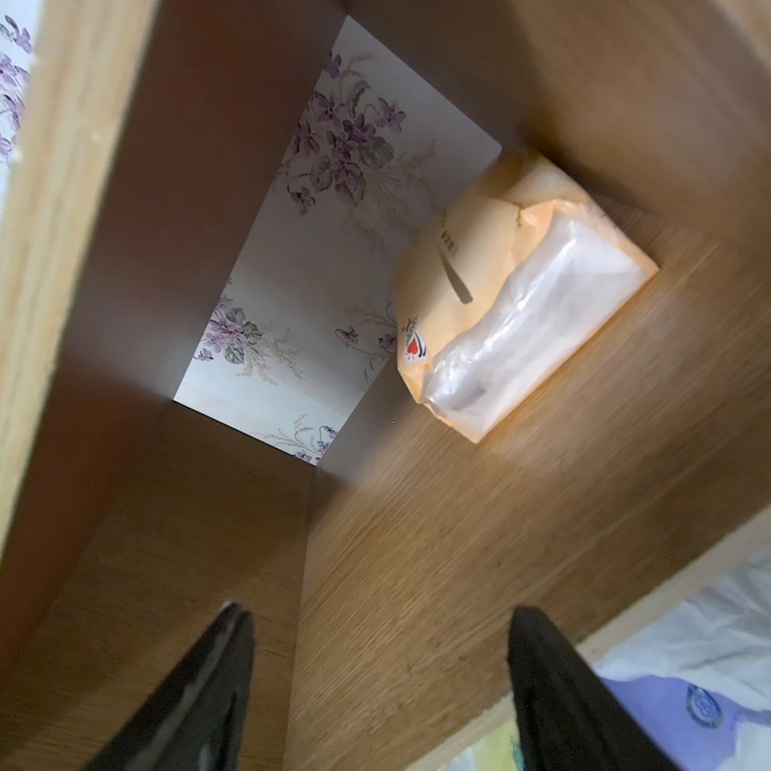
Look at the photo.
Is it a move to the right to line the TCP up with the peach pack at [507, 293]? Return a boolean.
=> True
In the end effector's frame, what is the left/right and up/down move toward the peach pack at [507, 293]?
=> Right 5.0 cm; up 4.4 cm
